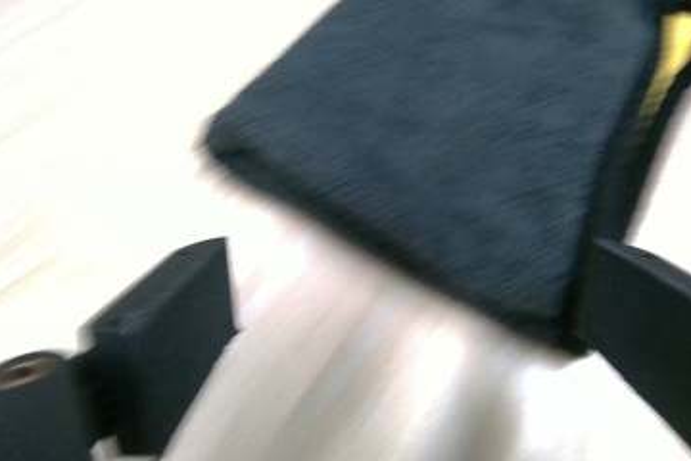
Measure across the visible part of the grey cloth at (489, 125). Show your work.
True span ~ 13.8 cm
Opposite edges: (294, 44), (606, 173)
Span in the image = sqrt((606 - 294)**2 + (173 - 44)**2) = 338 px
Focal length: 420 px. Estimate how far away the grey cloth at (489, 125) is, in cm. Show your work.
Distance from the camera = focal length * true span / span in the image = 420 * 13.8 / 338 = 17.1 cm
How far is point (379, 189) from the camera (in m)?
0.15
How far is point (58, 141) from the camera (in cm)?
17.4
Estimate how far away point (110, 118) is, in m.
0.18
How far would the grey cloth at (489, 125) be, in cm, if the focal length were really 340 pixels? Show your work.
Distance from the camera = focal length * true span / span in the image = 340 * 13.8 / 338 = 13.9 cm
